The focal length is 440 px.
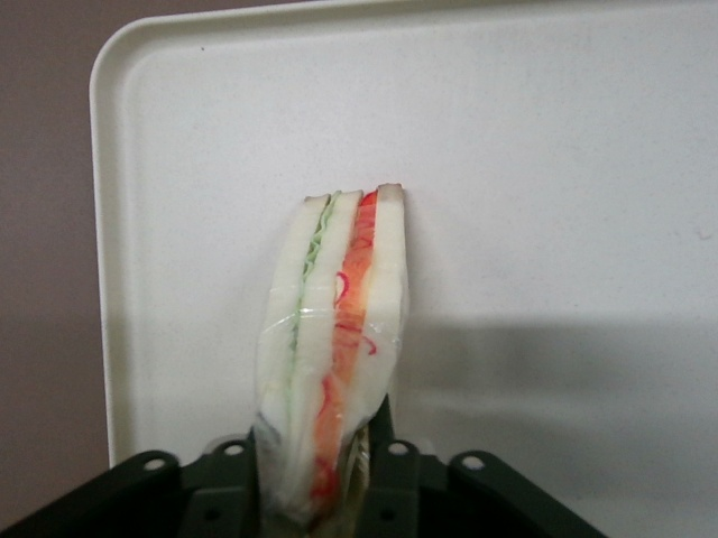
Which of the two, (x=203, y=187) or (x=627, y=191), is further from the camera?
(x=203, y=187)

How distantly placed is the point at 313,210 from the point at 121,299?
11.6 cm

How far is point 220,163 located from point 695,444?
25.4cm

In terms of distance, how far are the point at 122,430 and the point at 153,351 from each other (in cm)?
4.6

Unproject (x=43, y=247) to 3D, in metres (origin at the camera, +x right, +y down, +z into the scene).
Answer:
(-0.171, -0.015, 0.232)

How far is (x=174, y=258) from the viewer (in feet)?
0.72

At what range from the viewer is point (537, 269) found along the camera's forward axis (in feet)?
0.65

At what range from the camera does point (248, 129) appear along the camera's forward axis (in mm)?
211

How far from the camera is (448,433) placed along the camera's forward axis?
8.09 inches

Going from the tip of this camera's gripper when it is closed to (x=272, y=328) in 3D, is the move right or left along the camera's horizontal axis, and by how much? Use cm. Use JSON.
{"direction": "left", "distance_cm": 1.8}

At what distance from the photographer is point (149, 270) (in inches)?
8.74

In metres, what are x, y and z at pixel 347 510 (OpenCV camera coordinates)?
(-0.004, 0.064, 0.118)

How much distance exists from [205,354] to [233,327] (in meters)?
0.02

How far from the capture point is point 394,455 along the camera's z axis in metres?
0.11

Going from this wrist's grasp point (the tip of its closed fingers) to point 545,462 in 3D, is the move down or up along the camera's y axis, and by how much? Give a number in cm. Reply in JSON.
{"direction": "down", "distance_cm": 3.5}

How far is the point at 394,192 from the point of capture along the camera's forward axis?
19.4 centimetres

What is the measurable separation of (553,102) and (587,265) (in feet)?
0.24

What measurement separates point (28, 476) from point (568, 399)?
0.29m

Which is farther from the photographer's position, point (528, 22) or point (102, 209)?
point (102, 209)

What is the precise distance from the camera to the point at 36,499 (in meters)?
0.24

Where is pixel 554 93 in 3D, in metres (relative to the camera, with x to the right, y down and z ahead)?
(0.086, -0.081, 0.192)

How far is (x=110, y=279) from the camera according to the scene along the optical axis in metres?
0.22

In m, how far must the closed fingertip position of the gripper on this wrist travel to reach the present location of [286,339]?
0.04

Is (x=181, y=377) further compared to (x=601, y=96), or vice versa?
(x=181, y=377)

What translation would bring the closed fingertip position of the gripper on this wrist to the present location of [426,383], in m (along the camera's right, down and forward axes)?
(0.043, -0.001, 0.042)
